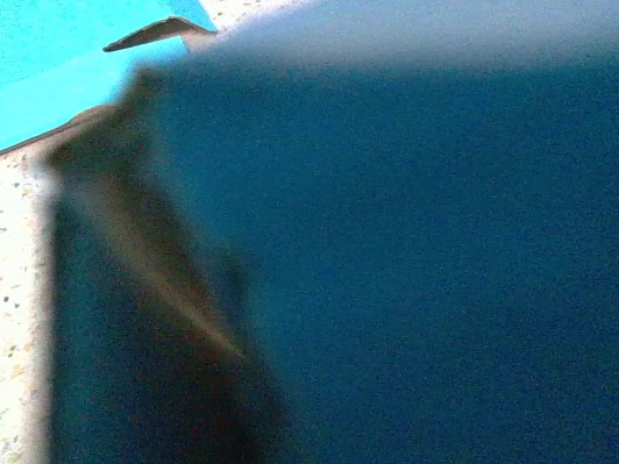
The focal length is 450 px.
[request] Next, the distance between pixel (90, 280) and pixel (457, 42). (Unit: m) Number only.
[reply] 0.183
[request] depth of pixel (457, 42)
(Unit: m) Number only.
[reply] 0.203
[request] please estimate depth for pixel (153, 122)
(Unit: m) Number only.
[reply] 0.194
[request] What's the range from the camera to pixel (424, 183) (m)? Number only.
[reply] 0.167
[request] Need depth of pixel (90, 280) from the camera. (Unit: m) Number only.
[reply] 0.161
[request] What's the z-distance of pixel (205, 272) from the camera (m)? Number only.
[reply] 0.157
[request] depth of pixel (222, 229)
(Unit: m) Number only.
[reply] 0.165
